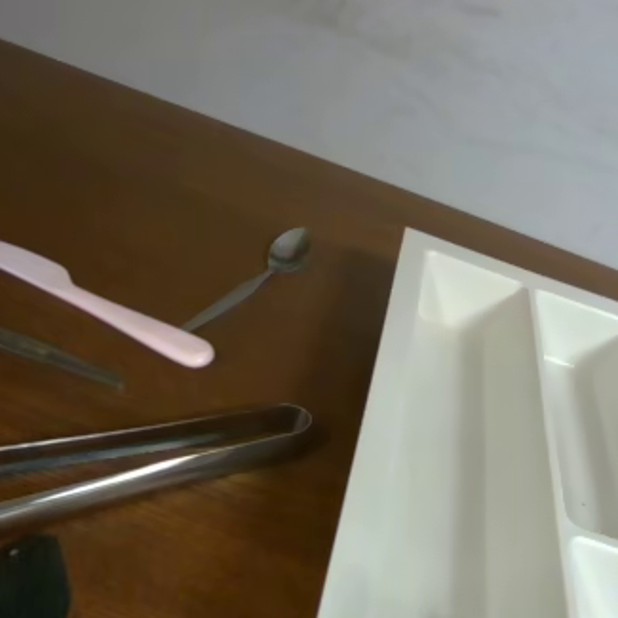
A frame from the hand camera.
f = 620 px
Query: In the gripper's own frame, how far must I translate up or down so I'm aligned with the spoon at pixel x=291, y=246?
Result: 6.6 cm down.
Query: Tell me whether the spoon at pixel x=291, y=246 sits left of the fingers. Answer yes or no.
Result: Yes.
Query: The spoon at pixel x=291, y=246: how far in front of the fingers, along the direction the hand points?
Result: 37.7 cm.
